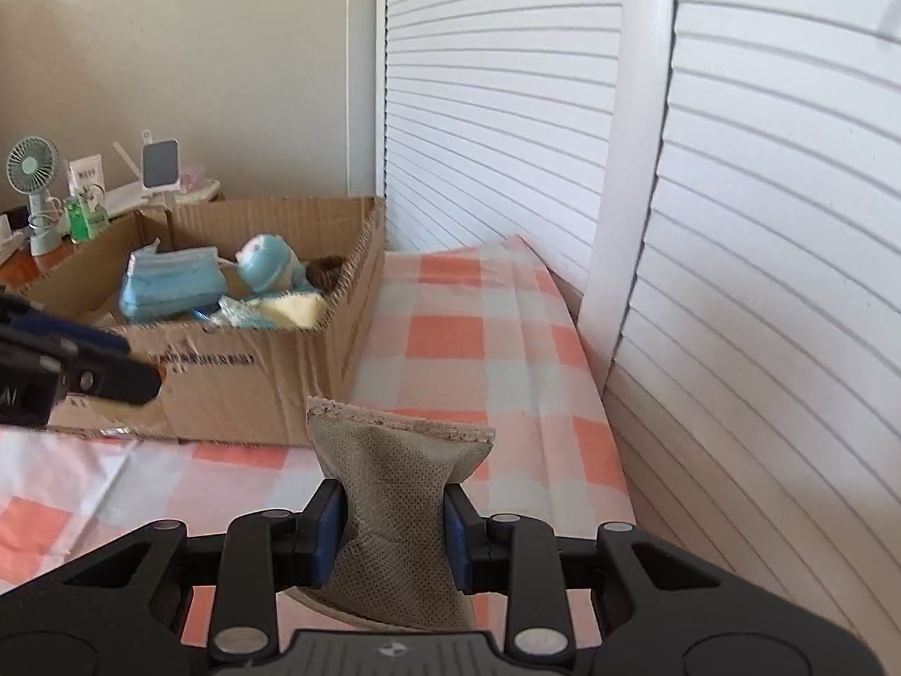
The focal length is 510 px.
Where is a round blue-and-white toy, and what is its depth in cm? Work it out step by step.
Pixel: (267, 264)
Opposite edges: (237, 270), (296, 257)
Size in the image = √((296 - 237)² + (270 - 257)²) = 60 px
Physical size ≈ 4.6 cm
Distance = focal length · physical size / size in the image = 510 · 4.6 / 60 = 39.1 cm
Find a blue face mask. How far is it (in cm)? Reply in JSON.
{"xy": [161, 285], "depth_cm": 34.0}
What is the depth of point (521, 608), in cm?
7.0
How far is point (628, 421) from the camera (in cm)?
36.1
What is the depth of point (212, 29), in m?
0.77
